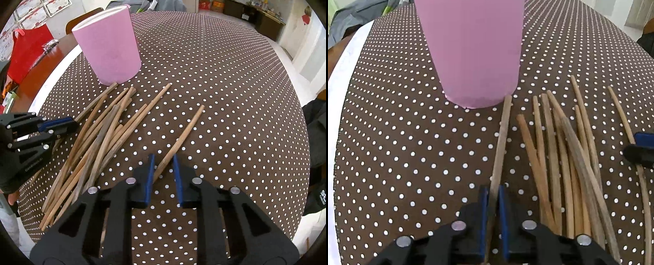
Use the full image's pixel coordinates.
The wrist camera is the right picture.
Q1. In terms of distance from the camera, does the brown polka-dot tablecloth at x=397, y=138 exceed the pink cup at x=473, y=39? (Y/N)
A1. Y

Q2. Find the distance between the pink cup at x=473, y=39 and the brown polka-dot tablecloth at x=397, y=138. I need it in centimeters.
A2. approx. 11.6 centimeters

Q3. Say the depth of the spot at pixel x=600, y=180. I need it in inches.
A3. approx. 4.9 inches

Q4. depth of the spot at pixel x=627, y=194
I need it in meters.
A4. approx. 0.120 meters

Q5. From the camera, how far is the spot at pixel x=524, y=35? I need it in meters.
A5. approx. 0.239 meters

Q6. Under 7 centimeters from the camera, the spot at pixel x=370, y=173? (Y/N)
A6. N

